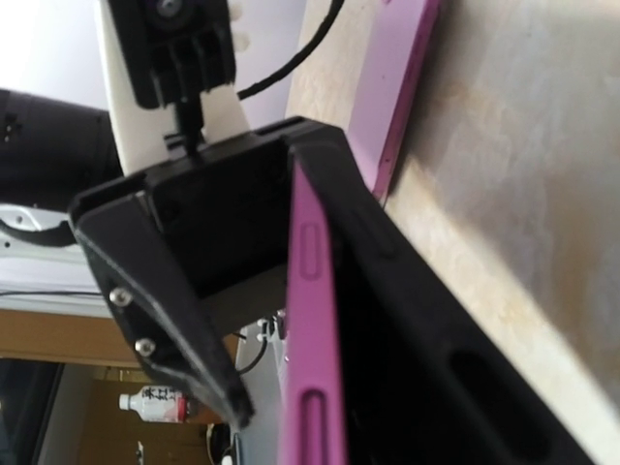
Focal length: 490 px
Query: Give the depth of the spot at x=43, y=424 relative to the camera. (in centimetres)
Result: 481.1 cm
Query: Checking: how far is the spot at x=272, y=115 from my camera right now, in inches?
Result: 28.2 in
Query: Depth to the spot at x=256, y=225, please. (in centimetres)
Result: 17.7 cm
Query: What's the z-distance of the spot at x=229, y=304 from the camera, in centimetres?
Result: 18.4 cm
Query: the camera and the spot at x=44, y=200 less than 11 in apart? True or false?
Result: true
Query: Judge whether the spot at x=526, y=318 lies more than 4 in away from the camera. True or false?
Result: true
